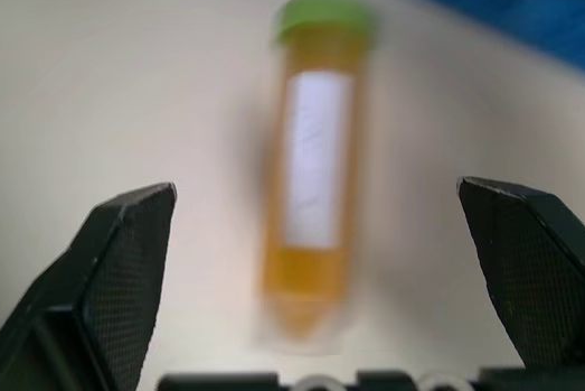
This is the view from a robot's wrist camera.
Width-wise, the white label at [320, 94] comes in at 0.7 inches.
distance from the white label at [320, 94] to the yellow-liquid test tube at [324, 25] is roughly 0.9 inches
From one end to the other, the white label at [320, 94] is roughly 2.2 inches.
